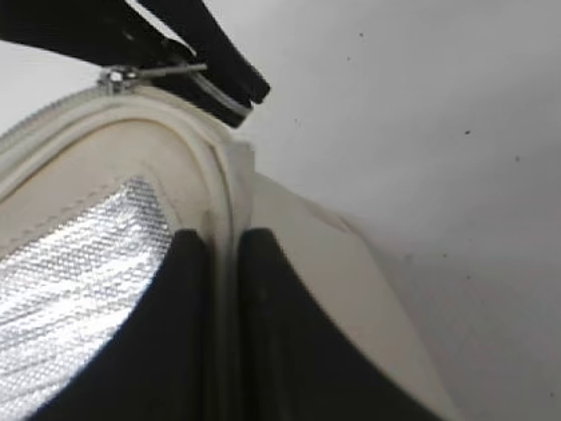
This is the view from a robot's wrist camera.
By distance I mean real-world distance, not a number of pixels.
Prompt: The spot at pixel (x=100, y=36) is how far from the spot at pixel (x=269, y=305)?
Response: 96 millimetres

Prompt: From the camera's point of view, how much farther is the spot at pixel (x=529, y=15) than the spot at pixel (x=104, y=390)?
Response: 174 millimetres

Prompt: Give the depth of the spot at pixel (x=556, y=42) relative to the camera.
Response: 242 millimetres

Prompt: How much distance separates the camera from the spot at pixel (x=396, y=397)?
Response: 73 millimetres

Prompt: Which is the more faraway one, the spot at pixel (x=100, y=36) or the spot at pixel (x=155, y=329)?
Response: The spot at pixel (x=100, y=36)

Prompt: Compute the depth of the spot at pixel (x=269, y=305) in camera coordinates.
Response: 92 millimetres

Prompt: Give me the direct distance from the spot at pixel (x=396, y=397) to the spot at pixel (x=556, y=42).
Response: 206 millimetres

